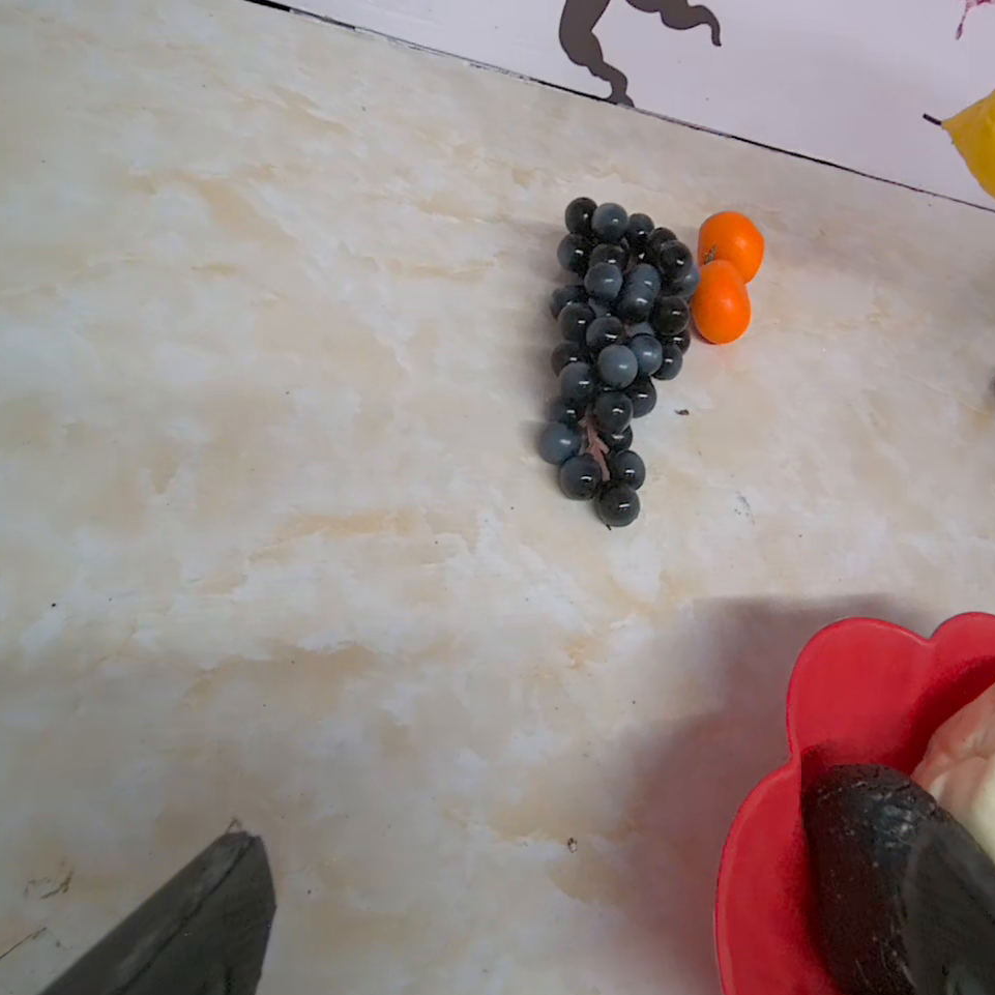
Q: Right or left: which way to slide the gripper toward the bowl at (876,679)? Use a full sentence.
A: Relative to the end effector, the bowl at (876,679) falls on the right.
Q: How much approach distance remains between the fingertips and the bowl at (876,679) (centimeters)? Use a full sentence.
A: Only counting the approach direction, the bowl at (876,679) is forward of the fingertip plane by 14.0 cm.
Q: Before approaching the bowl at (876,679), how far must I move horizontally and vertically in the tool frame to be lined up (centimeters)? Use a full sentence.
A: The sideways and vertical offset from the gripper's axis to the bowl at (876,679) is 11.3 cm to the right and 9.4 cm down.
